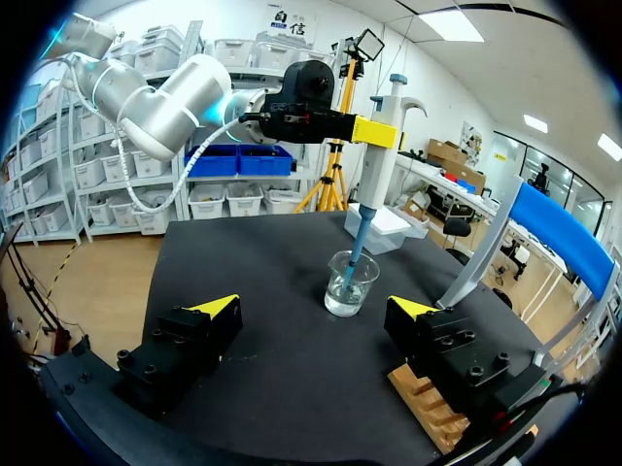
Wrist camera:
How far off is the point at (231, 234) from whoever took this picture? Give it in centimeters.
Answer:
42.1 cm.
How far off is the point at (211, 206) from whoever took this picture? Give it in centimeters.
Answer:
148.3 cm.
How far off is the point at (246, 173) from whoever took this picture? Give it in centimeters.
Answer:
145.9 cm.
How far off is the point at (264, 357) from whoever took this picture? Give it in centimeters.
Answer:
20.9 cm.
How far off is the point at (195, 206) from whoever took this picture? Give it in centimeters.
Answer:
142.4 cm.
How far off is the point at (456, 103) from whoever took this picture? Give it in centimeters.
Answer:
258.2 cm.
